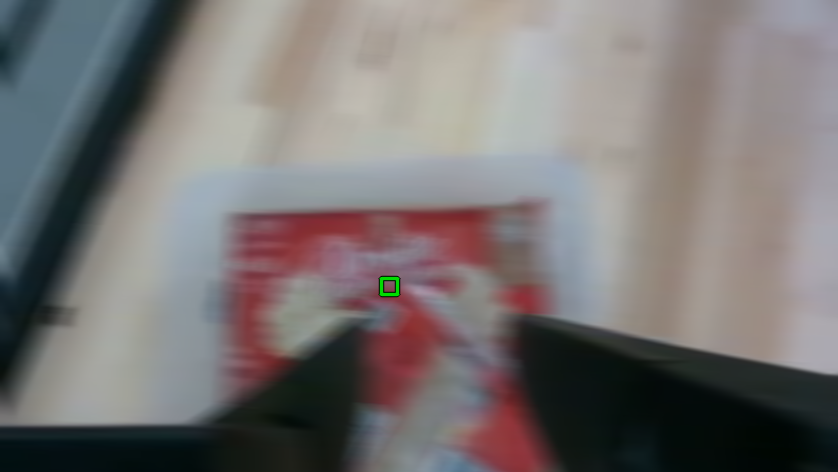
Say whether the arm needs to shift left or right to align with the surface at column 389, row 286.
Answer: left
